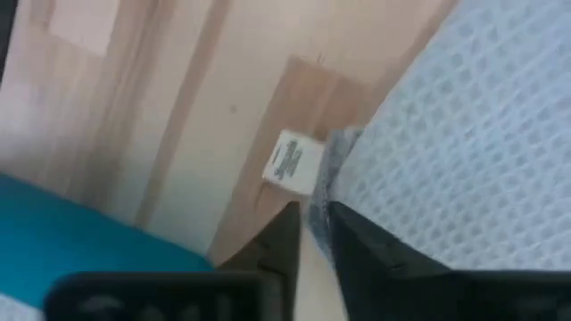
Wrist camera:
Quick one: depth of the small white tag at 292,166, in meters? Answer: I'd estimate 0.136 m.
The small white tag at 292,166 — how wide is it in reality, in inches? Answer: Around 0.9 in across.
